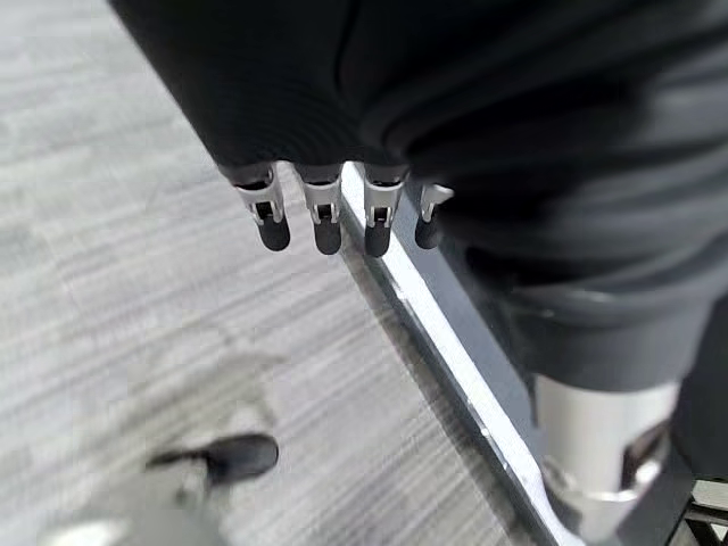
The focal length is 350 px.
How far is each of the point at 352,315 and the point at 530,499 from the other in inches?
16.12

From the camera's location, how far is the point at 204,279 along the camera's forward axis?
60.2 centimetres

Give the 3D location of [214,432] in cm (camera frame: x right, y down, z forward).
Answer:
(-24.2, 21.3, 55.0)

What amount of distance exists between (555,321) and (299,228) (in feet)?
2.14

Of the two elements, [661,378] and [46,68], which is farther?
[46,68]

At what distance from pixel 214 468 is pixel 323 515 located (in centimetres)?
18.8

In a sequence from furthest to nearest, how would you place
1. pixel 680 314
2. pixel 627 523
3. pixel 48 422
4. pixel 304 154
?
1. pixel 627 523
2. pixel 48 422
3. pixel 304 154
4. pixel 680 314

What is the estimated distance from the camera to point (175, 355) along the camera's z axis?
56.1 cm

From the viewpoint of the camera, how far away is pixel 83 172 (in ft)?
1.94

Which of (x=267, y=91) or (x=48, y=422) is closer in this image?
(x=267, y=91)

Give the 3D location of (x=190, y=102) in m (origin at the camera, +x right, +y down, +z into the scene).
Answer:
(-0.035, -0.038, 0.070)

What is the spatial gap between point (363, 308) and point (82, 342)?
0.44m

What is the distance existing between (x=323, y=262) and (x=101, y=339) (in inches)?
14.52

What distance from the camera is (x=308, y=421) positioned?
1.956 feet

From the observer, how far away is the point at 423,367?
688 millimetres

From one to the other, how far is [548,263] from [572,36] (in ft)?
0.10

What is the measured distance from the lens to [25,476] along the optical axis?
47.0 cm

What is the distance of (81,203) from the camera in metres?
0.58

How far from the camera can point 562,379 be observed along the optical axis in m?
0.07

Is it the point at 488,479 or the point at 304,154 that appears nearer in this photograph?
the point at 304,154

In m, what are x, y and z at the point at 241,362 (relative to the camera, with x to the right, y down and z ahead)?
(-0.214, 0.111, 0.587)

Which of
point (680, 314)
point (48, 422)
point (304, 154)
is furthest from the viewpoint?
point (48, 422)

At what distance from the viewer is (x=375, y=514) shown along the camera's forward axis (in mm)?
594
